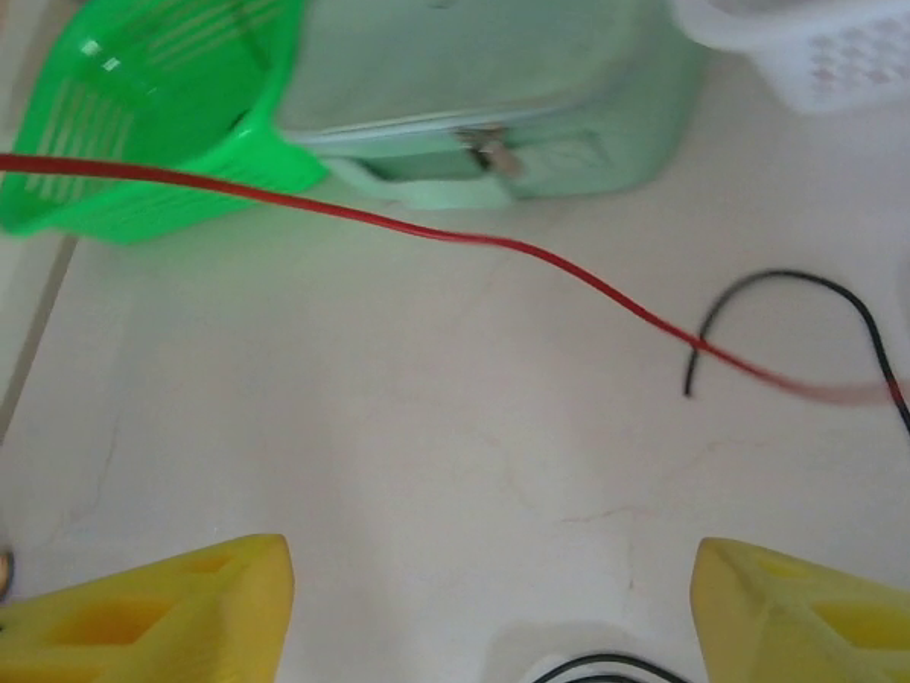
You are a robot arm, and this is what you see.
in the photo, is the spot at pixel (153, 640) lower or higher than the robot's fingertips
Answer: lower
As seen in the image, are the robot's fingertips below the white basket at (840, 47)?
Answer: yes
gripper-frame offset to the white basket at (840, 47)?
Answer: 13.7 centimetres to the right, 7.4 centimetres up, 19.5 centimetres forward
